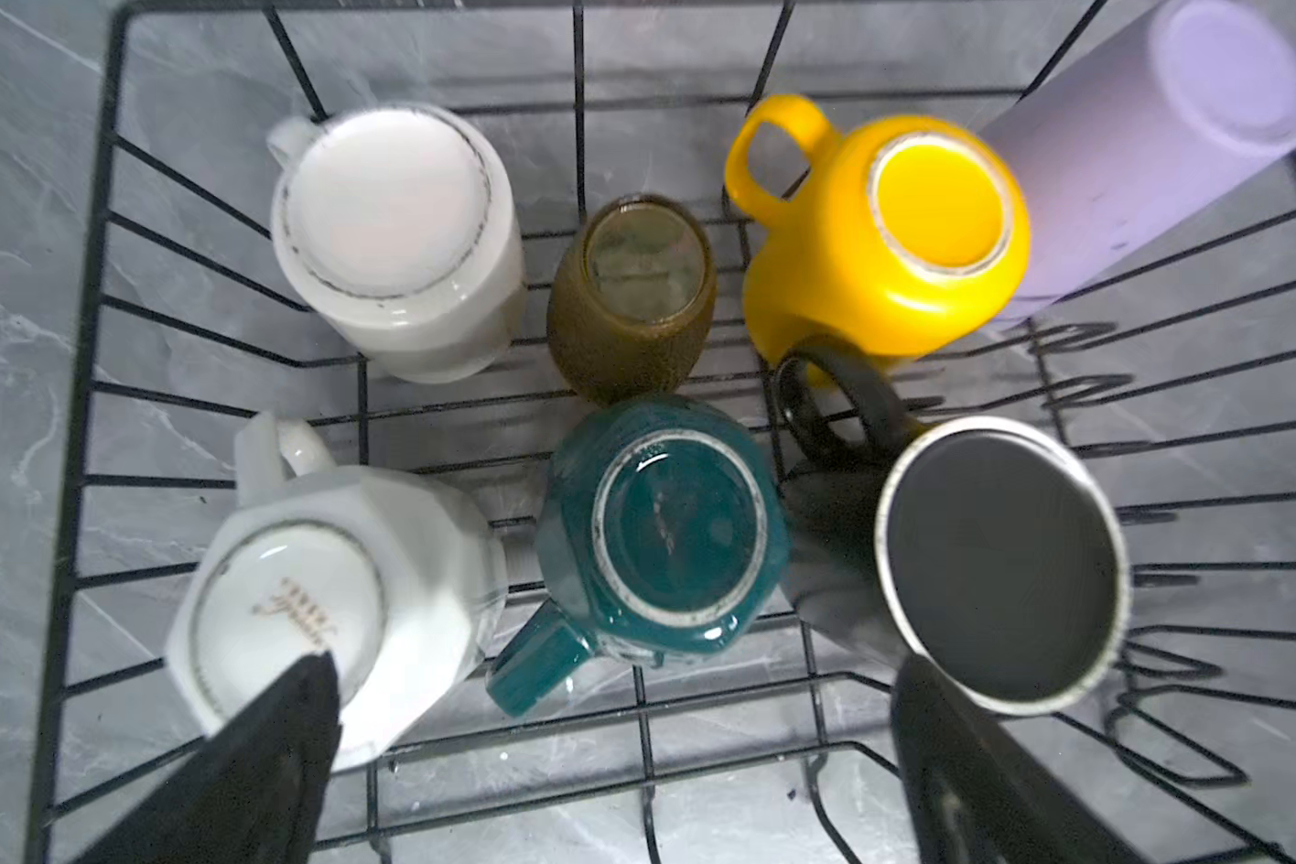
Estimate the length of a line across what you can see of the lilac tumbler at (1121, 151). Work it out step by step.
Actual size ~ 6.6 cm
Edge pixels: (1066, 67), (1171, 227)
Size in the image = sqrt((1171 - 1066)**2 + (227 - 67)**2) = 191 px
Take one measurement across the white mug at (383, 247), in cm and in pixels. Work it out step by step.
Actual size ~ 7.9 cm
Edge pixels: (278, 259), (518, 232)
Size in the image = sqrt((518 - 278)**2 + (259 - 232)**2) = 242 px
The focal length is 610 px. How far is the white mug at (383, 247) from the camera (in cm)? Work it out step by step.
Depth = focal length * actual size / size in the image = 610 * 7.9 / 242 = 19.9 cm
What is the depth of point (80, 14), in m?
0.34
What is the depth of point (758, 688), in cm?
28.0
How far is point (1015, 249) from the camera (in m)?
0.21
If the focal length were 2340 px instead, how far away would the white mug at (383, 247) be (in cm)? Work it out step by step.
Depth = focal length * actual size / size in the image = 2340 * 7.9 / 242 = 76.4 cm
